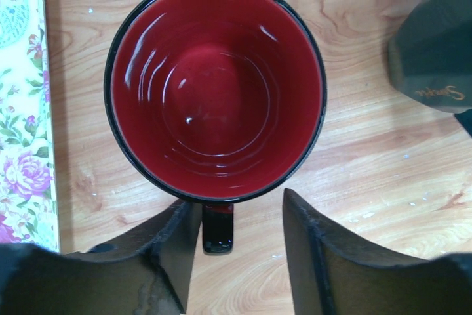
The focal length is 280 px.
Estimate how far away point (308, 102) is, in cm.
12.2
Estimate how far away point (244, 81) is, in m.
0.154
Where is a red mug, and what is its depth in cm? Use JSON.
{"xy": [214, 88], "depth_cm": 15.7}
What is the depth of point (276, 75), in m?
0.140
